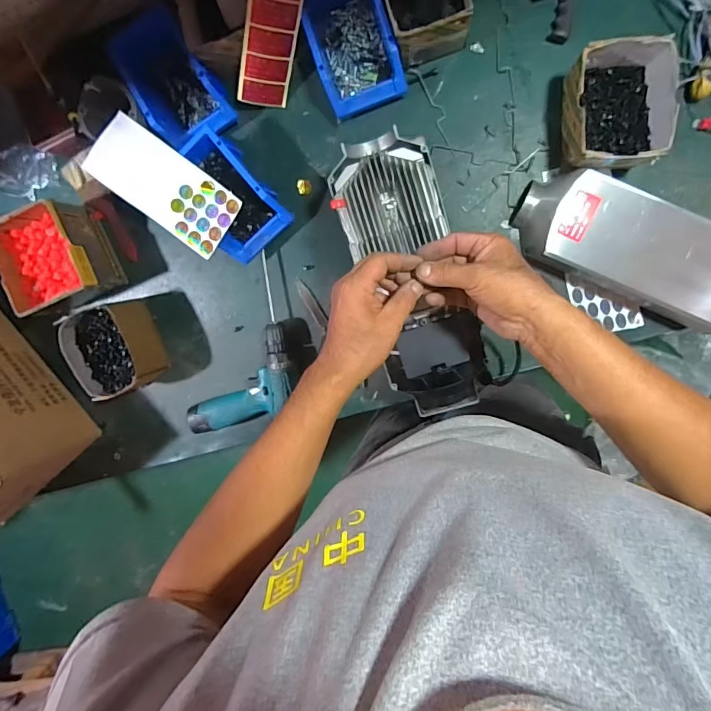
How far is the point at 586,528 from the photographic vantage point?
0.229m

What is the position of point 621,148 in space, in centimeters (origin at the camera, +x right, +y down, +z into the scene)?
(37.1, -29.0, 54.5)

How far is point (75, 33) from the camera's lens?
60.2 cm

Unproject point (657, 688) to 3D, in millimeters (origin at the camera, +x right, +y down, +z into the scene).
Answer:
(111, 119, 167)

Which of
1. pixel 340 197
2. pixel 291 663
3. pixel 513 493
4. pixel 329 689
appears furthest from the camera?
pixel 340 197

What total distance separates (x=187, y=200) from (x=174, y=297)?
0.194m

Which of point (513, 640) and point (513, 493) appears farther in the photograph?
point (513, 493)

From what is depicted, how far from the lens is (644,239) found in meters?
0.558

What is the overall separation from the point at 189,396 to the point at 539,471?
2.165ft

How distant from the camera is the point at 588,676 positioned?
169 millimetres

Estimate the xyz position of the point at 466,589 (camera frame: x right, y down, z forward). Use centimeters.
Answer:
(5.1, 10.3, 20.4)

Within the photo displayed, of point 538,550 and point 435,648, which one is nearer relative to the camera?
point 435,648

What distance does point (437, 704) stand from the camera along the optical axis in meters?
0.180

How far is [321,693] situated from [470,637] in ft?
0.216

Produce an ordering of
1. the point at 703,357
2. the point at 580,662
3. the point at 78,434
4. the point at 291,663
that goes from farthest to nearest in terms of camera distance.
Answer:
the point at 703,357, the point at 78,434, the point at 291,663, the point at 580,662

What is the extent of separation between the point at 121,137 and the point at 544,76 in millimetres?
646

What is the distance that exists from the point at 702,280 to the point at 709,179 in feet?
0.538

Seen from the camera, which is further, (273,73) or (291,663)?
(273,73)

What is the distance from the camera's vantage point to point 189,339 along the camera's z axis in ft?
2.562

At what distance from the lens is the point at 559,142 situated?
1.957ft

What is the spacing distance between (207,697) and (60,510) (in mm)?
1911

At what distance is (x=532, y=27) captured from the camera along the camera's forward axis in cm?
56.9

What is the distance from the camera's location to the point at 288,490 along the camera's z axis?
404mm
